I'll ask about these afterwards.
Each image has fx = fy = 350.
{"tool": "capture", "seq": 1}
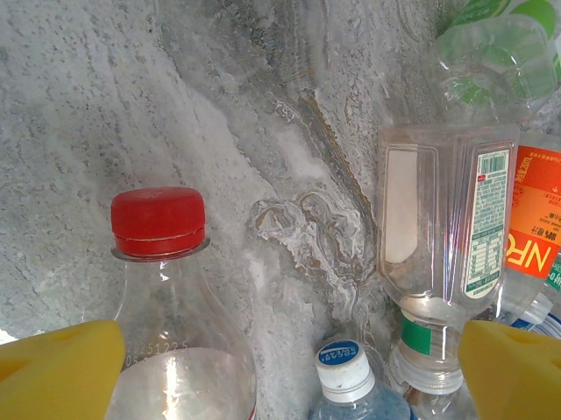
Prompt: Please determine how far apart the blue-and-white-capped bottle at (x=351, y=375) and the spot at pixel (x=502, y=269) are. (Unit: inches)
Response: 4.0 in.

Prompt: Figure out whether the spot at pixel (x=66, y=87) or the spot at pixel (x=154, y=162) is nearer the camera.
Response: The spot at pixel (x=66, y=87).

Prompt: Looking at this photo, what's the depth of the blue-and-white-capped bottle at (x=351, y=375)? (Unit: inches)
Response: 7.3 in.

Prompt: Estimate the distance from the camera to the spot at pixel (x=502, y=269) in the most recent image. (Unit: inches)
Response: 7.5 in.

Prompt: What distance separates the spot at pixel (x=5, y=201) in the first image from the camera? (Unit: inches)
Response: 4.7 in.

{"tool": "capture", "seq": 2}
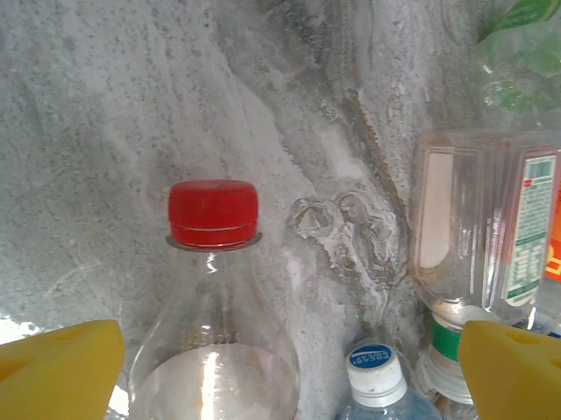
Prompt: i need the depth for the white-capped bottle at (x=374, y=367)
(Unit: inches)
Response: 7.3 in.

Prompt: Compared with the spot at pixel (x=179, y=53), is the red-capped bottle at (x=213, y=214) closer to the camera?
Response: Yes.

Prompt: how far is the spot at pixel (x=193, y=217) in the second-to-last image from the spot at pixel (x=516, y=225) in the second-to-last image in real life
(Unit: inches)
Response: 7.9 in.

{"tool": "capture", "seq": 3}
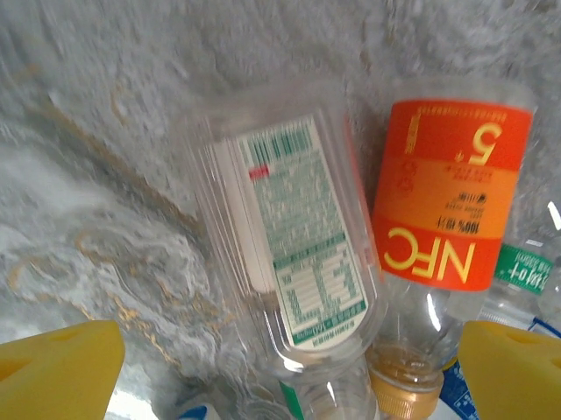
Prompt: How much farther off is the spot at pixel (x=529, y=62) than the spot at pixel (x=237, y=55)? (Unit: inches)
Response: 2.7 in.

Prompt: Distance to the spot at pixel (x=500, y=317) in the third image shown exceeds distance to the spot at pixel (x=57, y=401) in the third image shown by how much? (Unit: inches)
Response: 4.2 in.

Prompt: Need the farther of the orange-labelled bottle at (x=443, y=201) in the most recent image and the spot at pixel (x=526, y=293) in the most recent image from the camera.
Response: The spot at pixel (x=526, y=293) in the most recent image.

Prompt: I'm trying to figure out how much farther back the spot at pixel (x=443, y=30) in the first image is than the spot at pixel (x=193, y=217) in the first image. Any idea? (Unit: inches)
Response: 3.9 in.

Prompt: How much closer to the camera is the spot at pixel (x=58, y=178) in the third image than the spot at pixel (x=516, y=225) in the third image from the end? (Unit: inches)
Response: 3.1 in.

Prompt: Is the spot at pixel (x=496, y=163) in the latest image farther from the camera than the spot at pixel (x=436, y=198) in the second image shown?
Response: No.

